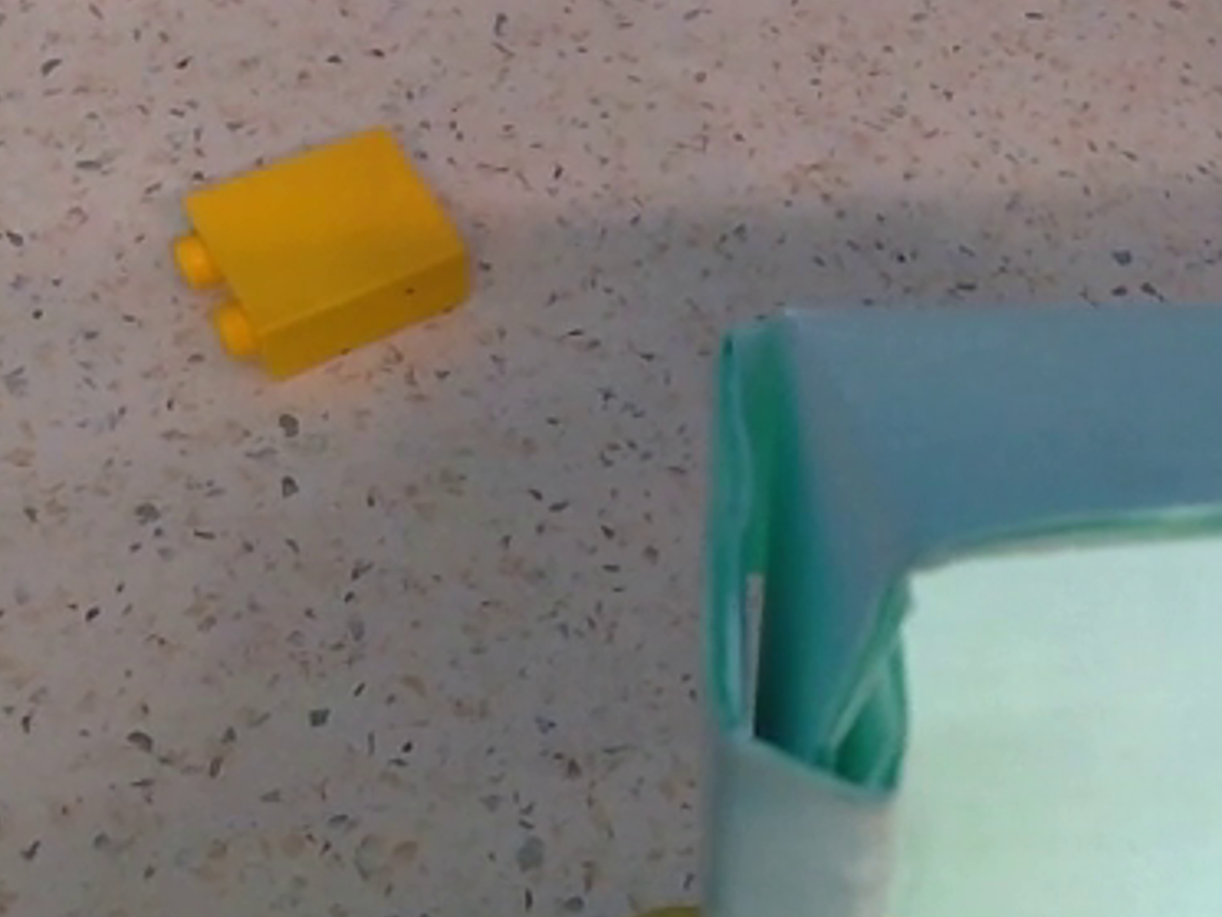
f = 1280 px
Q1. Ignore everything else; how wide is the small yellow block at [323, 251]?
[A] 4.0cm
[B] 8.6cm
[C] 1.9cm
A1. A

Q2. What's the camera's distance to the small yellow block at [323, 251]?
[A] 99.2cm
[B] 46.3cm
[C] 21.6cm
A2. C

